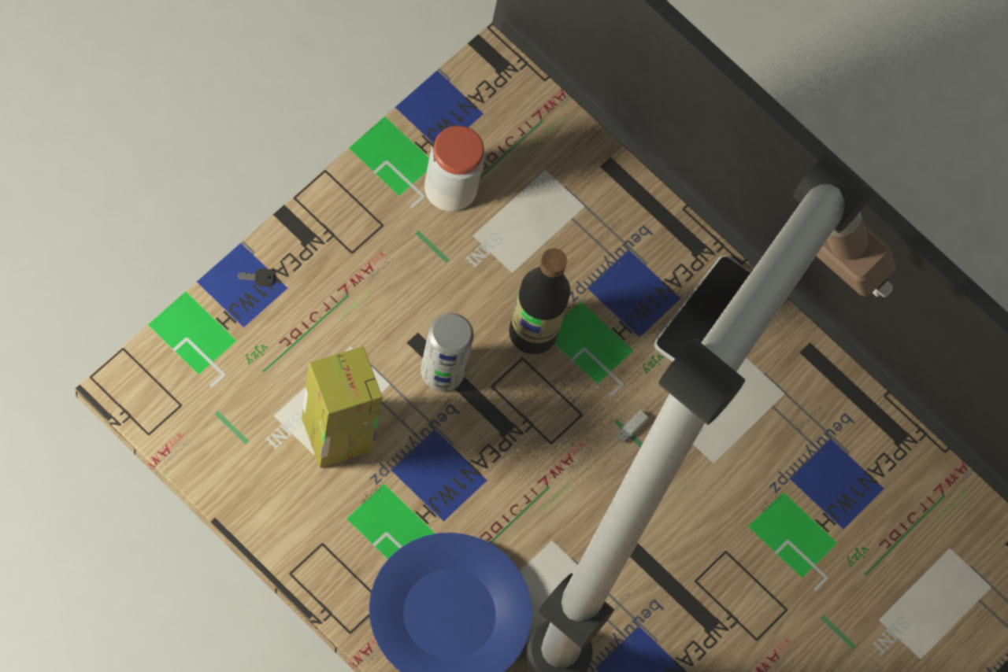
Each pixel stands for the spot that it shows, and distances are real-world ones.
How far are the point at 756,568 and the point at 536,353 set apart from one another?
1.228ft

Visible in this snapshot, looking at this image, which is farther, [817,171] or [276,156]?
[276,156]

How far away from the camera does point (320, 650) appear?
4923 mm

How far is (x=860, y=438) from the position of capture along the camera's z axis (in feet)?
13.996

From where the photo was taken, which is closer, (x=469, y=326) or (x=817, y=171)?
(x=817, y=171)

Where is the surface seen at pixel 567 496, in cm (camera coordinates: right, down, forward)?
(7.6, 19.3, 420.1)

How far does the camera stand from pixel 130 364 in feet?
13.801

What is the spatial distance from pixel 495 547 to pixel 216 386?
1.281 feet

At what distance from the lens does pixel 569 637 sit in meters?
3.937

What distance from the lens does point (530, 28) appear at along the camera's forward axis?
4.390 metres

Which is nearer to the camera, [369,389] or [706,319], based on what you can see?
[369,389]

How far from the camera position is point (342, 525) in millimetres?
4160

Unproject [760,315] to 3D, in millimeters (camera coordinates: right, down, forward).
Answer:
(259, -21, 3526)

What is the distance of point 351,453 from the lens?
13.697 feet

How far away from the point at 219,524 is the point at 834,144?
1.506 m

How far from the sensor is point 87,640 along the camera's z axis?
4.895m

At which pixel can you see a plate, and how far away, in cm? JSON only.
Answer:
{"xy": [450, 606], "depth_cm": 413.3}

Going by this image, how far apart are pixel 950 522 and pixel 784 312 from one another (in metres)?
0.332

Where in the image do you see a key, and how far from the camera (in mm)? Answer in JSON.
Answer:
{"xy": [259, 277], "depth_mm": 4260}
